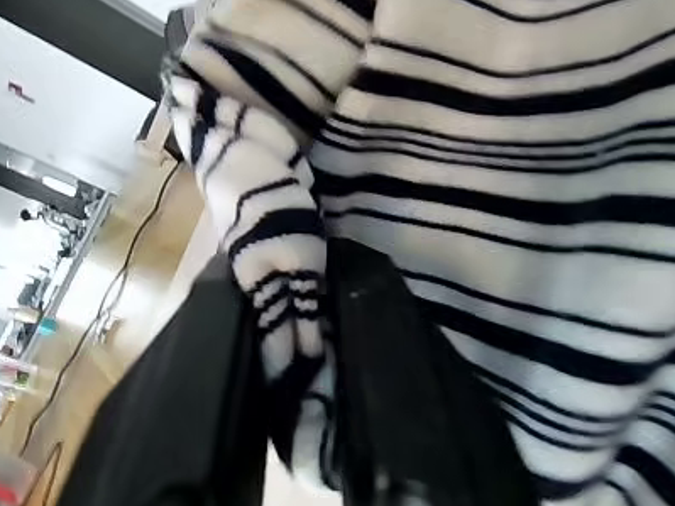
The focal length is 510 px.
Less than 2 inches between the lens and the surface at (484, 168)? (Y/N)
N.
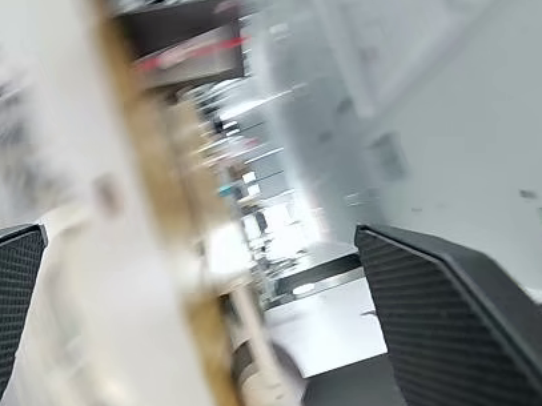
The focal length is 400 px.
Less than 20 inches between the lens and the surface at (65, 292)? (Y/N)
Y.
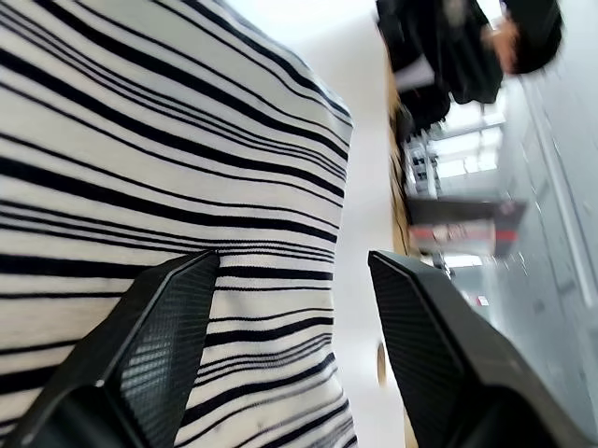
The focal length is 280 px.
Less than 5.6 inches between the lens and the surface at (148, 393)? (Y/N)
Y.
